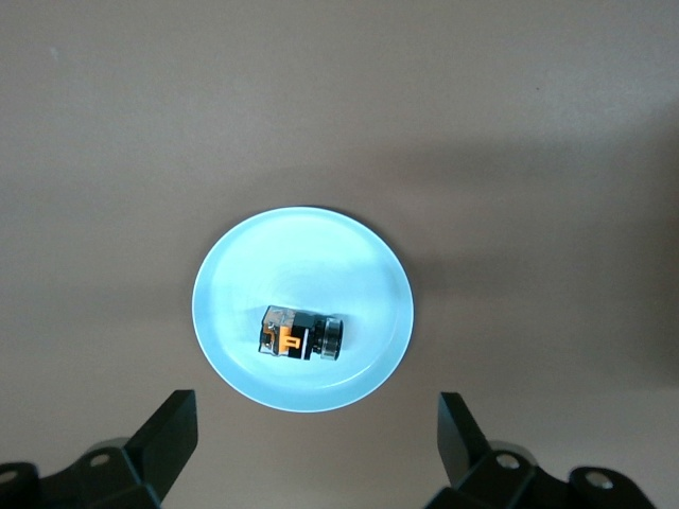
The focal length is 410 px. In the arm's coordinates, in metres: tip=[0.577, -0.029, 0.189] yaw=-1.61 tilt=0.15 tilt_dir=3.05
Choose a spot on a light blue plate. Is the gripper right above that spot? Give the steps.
Light blue plate: pixel (308, 259)
Where the gripper would land: (332, 279)
Error right in the picture: about -0.020 m
Error up in the picture: about 0.018 m
Picture right, in the arm's axes = (cos(yaw), sin(yaw)) = (cos(-1.61), sin(-1.61)) = (-0.039, -0.999)
Picture up, in the arm's axes = (-sin(yaw), cos(yaw)) = (0.999, -0.039)
Move = error right * picture right + error up * picture up = -0.020 * (-0.039, -0.999) + 0.018 * (0.999, -0.039) = (0.019, 0.019) m
New position = tip + move = (0.577, -0.029) + (0.019, 0.019) = (0.596, -0.010) m
Distance to move = sqrt(0.019^2 + 0.019^2) = 0.027 m
Lined up (within 0.02 m)? 0.027 >= 0.02, so no
